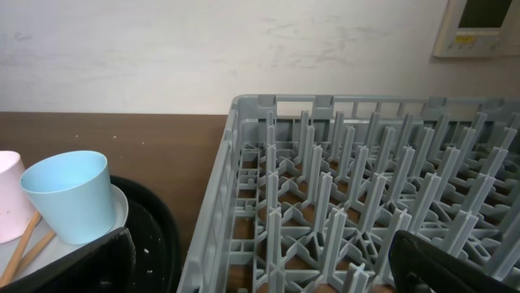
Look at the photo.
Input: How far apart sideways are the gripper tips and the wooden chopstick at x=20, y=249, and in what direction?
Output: Left 22.9 centimeters.
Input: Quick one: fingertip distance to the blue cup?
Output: ~24.9 centimeters.
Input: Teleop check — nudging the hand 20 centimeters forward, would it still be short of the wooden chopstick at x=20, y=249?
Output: No.
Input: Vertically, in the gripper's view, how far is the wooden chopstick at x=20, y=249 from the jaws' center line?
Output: Down 12.4 centimeters.
